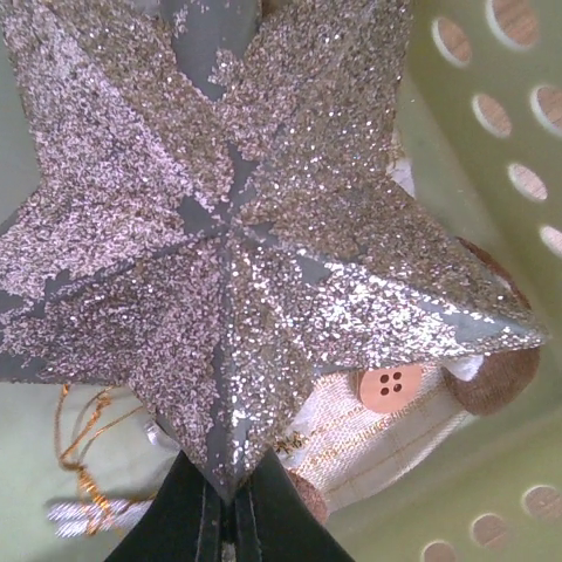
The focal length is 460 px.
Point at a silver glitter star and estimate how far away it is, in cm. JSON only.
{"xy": [216, 248], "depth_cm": 7.3}
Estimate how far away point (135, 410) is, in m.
0.13
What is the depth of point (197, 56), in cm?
8.1
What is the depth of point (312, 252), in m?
0.07
